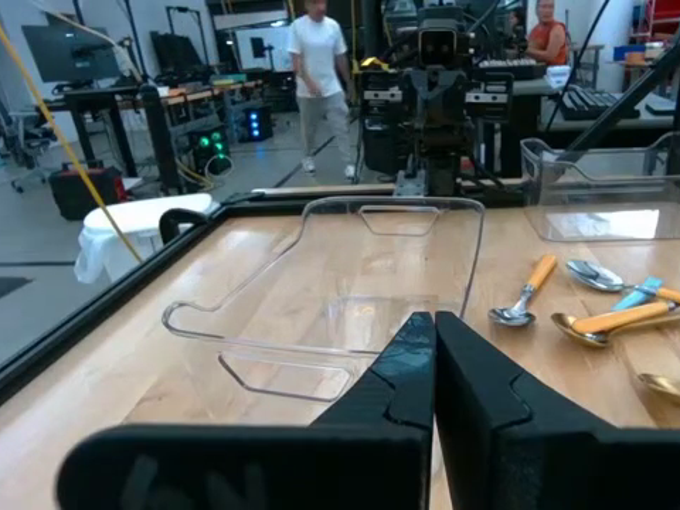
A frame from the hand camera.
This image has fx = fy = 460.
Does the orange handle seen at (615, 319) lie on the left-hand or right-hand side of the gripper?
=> Right!
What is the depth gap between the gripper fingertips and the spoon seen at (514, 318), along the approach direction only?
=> 28.3 centimeters in the pointing direction.
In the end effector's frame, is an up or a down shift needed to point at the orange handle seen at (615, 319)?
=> It's down.
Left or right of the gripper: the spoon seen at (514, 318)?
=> Right, I think.
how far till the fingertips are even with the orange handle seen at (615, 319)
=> Approx. 25.4 centimeters.
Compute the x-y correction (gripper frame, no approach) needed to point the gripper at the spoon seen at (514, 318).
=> Move the gripper 10.6 centimeters to the right and 13.9 centimeters down.
